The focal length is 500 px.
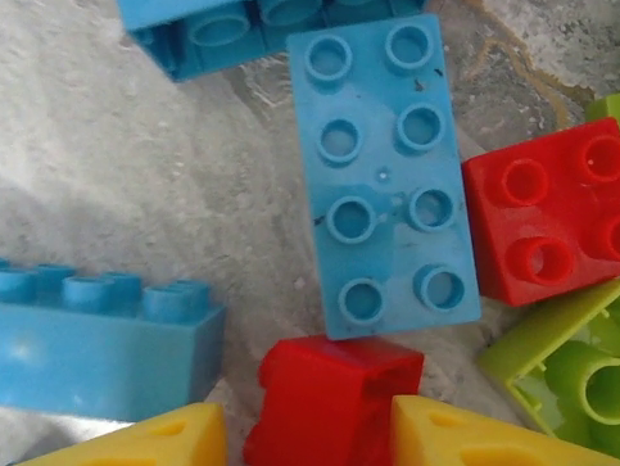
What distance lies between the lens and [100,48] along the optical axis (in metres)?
0.122

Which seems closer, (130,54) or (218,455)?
(218,455)

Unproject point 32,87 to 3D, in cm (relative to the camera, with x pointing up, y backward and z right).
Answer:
(3.6, -12.3, -6.9)

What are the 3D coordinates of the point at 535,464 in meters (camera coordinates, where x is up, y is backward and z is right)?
(-0.032, -0.069, 0.031)

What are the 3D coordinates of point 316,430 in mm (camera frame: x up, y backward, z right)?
(-35, -88, 1)

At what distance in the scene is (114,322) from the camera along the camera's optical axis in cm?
9.0

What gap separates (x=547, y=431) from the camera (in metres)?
0.100

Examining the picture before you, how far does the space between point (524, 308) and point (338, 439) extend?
0.060 m

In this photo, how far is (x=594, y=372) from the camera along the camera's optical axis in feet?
0.335

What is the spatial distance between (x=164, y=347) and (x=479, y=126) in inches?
3.42

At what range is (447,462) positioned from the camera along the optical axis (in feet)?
0.217

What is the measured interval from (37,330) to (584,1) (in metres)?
0.141

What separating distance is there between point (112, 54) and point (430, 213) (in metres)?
0.086

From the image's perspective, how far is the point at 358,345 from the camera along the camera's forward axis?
105 millimetres

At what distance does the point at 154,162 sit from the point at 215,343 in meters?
0.046

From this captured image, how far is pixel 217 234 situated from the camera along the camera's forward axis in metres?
0.122

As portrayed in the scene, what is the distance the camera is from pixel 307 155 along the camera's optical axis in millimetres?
102

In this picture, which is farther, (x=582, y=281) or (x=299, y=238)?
(x=299, y=238)

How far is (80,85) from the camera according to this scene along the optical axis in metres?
0.122

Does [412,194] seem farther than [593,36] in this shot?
No
